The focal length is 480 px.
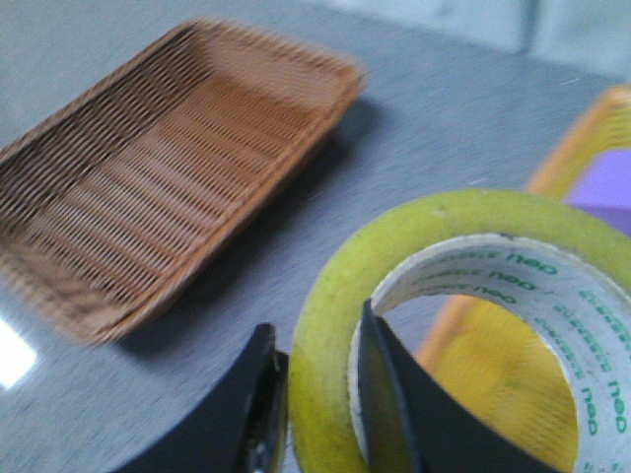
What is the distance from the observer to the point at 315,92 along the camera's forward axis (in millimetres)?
483

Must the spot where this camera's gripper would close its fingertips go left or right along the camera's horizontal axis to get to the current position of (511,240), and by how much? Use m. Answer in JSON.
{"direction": "right", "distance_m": 0.050}

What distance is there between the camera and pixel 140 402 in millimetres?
357

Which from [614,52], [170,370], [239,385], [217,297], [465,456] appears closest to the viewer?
[465,456]

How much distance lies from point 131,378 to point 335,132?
29.4 centimetres

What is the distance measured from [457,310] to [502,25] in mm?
363

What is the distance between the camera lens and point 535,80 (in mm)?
504

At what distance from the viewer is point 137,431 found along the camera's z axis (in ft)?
1.134

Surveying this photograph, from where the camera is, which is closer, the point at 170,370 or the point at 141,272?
the point at 170,370

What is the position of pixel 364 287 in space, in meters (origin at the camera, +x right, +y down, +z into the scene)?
(0.013, 0.015, 0.120)

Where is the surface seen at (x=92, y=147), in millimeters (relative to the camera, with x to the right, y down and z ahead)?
(-219, -77, 486)

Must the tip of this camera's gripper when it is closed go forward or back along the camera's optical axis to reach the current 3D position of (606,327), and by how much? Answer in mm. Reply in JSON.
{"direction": "forward", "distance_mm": 19}

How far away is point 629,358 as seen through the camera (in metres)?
0.122

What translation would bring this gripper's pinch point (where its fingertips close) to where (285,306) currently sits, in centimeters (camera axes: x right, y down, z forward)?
(-2.5, 3.4, 27.1)

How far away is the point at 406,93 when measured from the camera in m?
0.518

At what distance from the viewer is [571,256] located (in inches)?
5.13

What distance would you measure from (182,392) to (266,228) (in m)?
0.152

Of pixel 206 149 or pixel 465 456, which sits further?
pixel 206 149

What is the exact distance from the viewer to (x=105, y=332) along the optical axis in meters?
0.321

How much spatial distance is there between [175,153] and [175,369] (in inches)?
8.65

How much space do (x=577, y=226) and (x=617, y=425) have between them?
2.06 inches

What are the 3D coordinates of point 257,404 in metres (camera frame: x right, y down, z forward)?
(-0.009, 0.030, 0.081)

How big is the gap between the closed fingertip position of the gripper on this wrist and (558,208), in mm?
77

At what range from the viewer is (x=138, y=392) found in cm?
36.2

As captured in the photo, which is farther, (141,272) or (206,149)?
(206,149)

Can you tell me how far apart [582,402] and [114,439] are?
1.023 ft

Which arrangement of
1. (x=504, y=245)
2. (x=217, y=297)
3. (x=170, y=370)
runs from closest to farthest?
(x=504, y=245) < (x=170, y=370) < (x=217, y=297)
